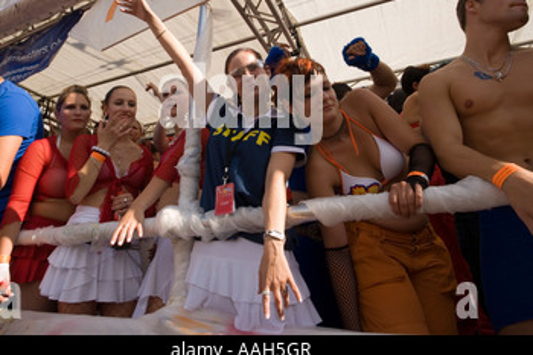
1. Tell me the distance from the camera to the silver chain necklace. Tell me briefly.
116.5cm from the camera.
2. Tell me the distance from the camera to the surface at x=217, y=249. Tell me briefly.
112.8cm from the camera.
3. Tell me the distance from the camera to the surface at x=366, y=148. Tell me briefly.
127.0cm from the camera.
4. Tell me the distance from the camera to the surface at x=98, y=264. Tell me briefly.
145.1cm from the camera.
5. Tell me the distance from the camera to the surface at x=530, y=95. Tell me briefly.
107.8cm from the camera.
6. Please give distance of the silver chain necklace at x=486, y=70 from the surface at x=530, y=95. Tell me briefly.
Around 12.9cm, point to point.
7. Give the 3D distance separating the surface at x=98, y=264 and the surface at x=217, y=249. Tell me briefly.
roughly 55.2cm
